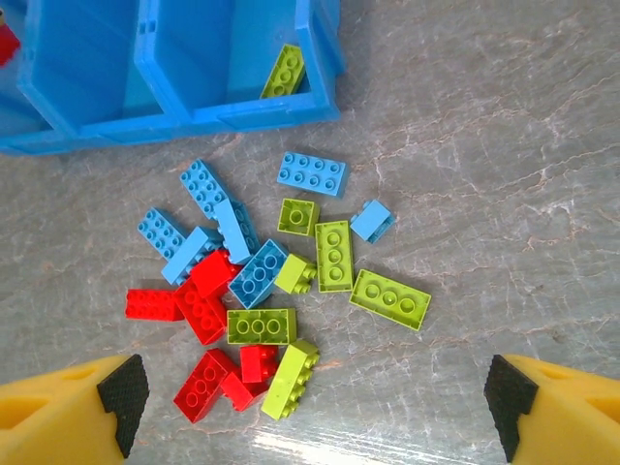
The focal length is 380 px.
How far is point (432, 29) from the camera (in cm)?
35.8
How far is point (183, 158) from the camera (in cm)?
43.7
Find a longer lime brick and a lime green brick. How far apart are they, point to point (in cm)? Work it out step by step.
Longer lime brick: at (334, 251), depth ~ 35.1 cm
Lime green brick: at (287, 387), depth ~ 32.5 cm
Gap in the image plane ~ 12.3 cm
Depth gap = 35.1 - 32.5 = 2.6 cm
Total distance = sqrt(gap in the image plane**2 + depth gap**2) = sqrt(12.3**2 + 2.6**2) = 12.6 cm
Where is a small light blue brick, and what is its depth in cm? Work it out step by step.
Position in the image: (317, 174)
Edges: (281, 165), (346, 181)
Apparent size = sqrt((346 - 281)**2 + (181 - 165)**2) = 67 px
Real size ~ 6.6 cm
Distance = focal length * real size / apparent size = 380 * 6.6 / 67 = 37.4 cm
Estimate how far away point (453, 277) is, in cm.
32.1
